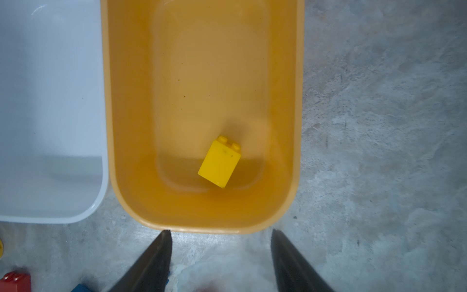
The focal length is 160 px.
From fingertips to the yellow tub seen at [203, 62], what's the distance? In cm, please.
=> Approximately 17.6 centimetres
From fingertips to the yellow brick, what's the distance? In cm, please.
=> Approximately 8.3 centimetres
